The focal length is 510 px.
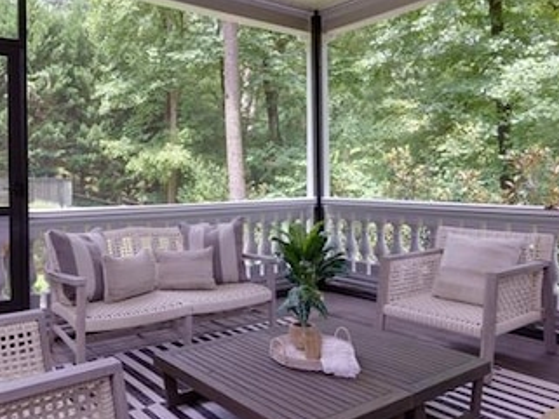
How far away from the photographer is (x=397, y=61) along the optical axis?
8.77 metres

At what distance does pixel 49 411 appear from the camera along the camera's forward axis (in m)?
1.42

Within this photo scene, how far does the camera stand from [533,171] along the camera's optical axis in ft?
20.9

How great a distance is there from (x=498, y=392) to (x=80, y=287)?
239cm

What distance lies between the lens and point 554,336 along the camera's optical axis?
152 inches

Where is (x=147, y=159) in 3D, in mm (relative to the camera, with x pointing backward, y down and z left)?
(-9831, -1002, 2646)

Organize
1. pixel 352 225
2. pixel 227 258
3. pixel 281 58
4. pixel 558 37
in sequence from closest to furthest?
pixel 227 258 < pixel 352 225 < pixel 558 37 < pixel 281 58

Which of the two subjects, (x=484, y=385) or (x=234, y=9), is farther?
(x=234, y=9)

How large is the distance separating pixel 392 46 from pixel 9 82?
266 inches

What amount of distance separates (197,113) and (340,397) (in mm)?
8706

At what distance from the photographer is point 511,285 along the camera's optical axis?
3380mm

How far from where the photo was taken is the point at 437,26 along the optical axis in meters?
8.21

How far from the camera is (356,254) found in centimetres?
528

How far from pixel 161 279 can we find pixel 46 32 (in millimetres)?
7625

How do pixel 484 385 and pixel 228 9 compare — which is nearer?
pixel 484 385

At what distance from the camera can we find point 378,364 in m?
2.50

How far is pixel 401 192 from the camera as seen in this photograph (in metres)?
8.84

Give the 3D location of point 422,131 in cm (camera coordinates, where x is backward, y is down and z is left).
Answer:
(-871, -128, -222)

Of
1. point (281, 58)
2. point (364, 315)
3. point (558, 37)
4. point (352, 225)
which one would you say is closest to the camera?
point (364, 315)

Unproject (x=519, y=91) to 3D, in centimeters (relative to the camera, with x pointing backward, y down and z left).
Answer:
(-765, -165, -322)

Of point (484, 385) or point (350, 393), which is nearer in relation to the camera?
point (350, 393)

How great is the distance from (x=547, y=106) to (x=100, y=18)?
7717 millimetres

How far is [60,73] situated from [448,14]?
6.72 meters
